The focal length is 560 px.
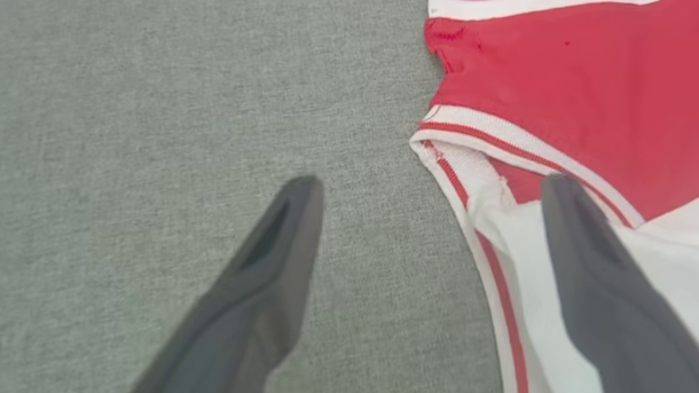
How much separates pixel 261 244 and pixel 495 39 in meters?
0.184

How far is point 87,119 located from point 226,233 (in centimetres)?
8.4

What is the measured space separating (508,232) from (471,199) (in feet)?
0.072

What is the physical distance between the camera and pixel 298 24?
0.269 metres

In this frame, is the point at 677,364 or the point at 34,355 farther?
the point at 34,355

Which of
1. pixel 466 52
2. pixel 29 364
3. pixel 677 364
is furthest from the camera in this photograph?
pixel 466 52

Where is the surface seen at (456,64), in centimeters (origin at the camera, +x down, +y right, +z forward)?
(-5.7, 4.6, 23.5)

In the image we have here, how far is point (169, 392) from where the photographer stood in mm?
70

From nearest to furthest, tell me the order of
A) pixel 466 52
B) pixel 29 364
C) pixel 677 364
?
pixel 677 364
pixel 29 364
pixel 466 52

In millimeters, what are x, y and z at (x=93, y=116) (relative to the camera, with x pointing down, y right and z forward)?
(-34, -104, 251)

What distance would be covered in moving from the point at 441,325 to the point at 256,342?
12.5 cm

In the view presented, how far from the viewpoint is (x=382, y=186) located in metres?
0.220

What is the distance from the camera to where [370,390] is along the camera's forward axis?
0.187 m

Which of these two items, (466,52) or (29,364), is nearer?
(29,364)

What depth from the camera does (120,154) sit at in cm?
24.0

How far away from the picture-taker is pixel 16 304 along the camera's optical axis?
0.214 m

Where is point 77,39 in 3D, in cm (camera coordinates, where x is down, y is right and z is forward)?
(-7.3, -12.3, 27.6)

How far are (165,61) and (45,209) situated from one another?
79 millimetres

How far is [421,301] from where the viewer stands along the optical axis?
0.198 meters

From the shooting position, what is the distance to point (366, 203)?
0.217 meters

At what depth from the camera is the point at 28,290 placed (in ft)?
0.708

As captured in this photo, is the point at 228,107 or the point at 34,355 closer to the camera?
the point at 34,355

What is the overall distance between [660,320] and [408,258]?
5.40 inches
